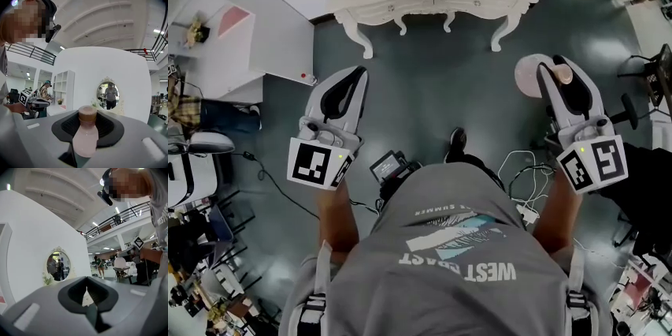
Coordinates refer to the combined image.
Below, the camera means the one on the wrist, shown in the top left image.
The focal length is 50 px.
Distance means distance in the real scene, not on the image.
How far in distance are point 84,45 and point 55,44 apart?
10.892ft

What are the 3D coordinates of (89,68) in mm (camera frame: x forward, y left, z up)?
(1312, -144, 428)

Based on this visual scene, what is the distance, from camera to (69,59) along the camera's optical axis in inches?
79.36

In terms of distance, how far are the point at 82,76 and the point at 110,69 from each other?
0.788m

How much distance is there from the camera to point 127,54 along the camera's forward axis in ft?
2.595

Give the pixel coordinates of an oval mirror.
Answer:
[108,95]

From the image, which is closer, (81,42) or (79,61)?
(79,61)

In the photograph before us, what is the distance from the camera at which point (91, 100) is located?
114.6cm

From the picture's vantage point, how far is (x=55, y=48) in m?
3.880

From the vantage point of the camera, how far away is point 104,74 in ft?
3.417

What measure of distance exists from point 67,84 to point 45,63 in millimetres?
2784

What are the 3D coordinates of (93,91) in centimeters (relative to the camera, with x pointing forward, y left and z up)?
(114.2, -22.0, -19.1)

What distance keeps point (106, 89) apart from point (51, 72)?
3.568 m

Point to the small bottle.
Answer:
(85, 134)

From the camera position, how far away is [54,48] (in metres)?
3.791

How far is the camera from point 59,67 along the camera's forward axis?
8.069 ft

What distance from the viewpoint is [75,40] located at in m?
4.333

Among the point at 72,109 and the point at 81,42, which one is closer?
the point at 72,109

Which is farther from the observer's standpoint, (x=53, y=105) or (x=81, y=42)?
(x=81, y=42)
